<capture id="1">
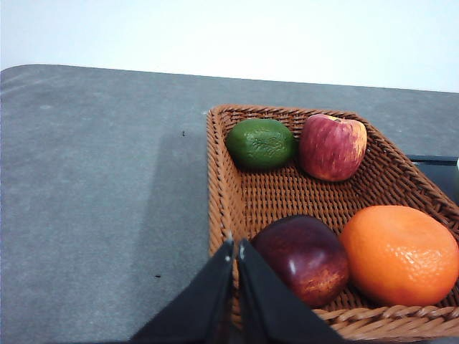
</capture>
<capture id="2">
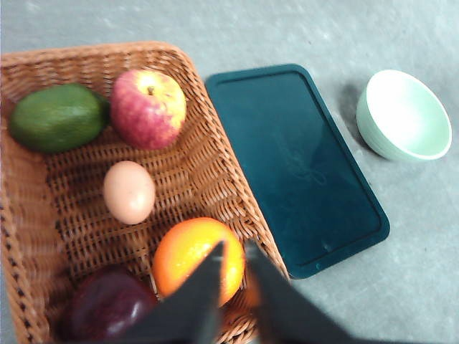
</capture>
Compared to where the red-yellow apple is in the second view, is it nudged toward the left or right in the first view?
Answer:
right
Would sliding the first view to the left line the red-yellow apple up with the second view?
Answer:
yes
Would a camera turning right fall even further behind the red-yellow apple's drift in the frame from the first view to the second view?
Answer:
yes
